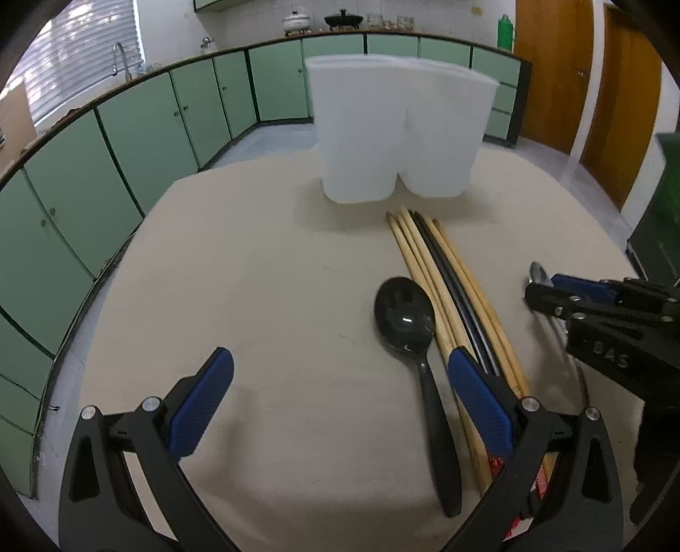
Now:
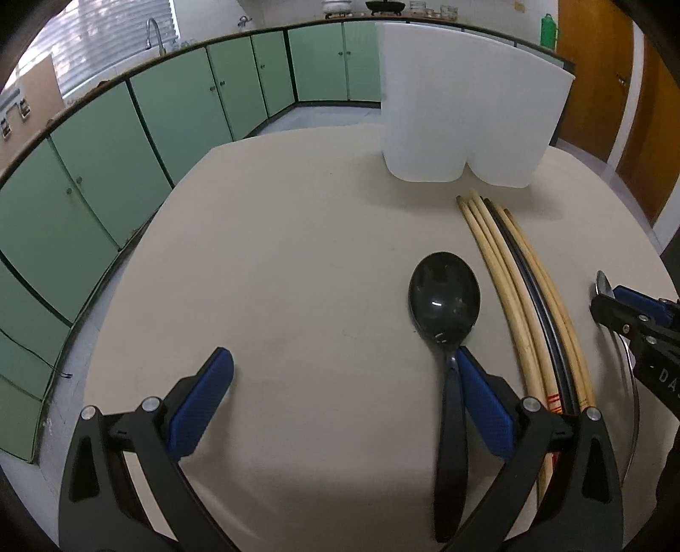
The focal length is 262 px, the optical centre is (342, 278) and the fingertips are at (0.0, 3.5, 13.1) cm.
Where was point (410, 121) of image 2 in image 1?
[338, 150]
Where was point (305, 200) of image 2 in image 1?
[255, 230]
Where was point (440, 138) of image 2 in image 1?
[367, 162]
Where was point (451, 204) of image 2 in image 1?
[382, 221]
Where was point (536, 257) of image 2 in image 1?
[461, 260]
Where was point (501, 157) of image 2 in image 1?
[430, 171]
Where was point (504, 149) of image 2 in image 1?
[432, 163]
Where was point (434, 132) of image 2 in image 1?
[361, 158]
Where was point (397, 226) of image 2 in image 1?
[331, 247]
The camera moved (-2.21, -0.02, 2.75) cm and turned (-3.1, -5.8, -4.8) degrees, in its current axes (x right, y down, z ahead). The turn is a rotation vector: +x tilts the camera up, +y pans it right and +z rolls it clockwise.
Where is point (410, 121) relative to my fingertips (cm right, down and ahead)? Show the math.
In image 1: (338, 150)
Lens distortion: too large to triangulate
Depth ≈ 14.4 cm
Right of the camera ≈ 4.4 cm
Down from the camera ≈ -10.3 cm
Offset = (right, down, depth) - fingertips = (4.4, -10.3, 14.4) - (0.0, 3.5, 13.1) = (4.4, -13.8, 1.3) cm
Is that point where the fingertips would close? no
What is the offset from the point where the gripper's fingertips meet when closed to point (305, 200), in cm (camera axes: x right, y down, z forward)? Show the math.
In image 1: (255, 230)
Lens distortion: too large to triangulate
Depth ≈ 18.5 cm
Right of the camera ≈ -2.7 cm
Down from the camera ≈ -5.7 cm
Offset = (right, down, depth) - fingertips = (-2.7, -5.7, 18.5) - (0.0, 3.5, 13.1) = (-2.7, -9.2, 5.4) cm
Is that point where the fingertips would close? no
